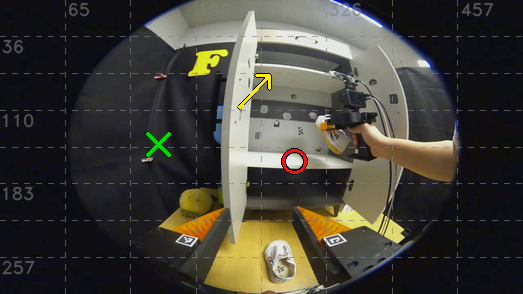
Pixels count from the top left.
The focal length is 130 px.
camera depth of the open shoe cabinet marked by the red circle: 52.2 centimetres.
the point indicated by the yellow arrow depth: 55.2 centimetres.
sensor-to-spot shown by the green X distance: 76.8 centimetres.
